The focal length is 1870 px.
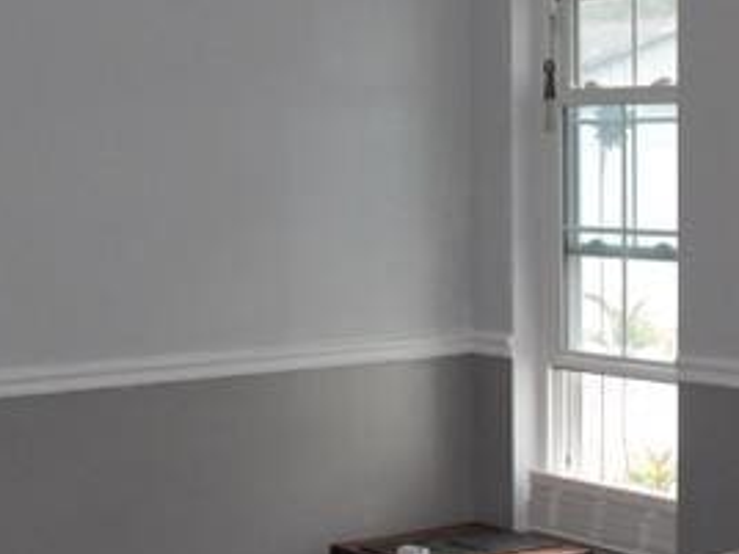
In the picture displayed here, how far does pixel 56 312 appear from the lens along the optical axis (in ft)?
15.8

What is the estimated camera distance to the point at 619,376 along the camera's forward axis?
17.0ft

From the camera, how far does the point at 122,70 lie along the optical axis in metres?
4.88

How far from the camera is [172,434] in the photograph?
501cm

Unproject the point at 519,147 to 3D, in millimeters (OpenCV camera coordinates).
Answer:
(434, -374, 5379)

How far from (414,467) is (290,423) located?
446 mm

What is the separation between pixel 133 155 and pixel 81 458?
802 millimetres

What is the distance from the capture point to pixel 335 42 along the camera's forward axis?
5234 mm

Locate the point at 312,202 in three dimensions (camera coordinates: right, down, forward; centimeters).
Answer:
(-16, -21, 522)

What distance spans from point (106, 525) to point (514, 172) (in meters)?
1.53

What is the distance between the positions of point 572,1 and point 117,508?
190 cm

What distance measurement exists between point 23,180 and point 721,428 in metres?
1.88

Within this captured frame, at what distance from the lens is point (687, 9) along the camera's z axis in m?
4.77

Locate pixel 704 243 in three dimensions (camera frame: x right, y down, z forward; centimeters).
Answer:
(86, -8, 477)

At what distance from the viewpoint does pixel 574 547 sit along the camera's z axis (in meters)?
5.11

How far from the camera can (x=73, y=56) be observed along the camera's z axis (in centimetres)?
481

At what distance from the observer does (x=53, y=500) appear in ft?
15.8

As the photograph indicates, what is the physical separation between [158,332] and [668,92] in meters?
1.50
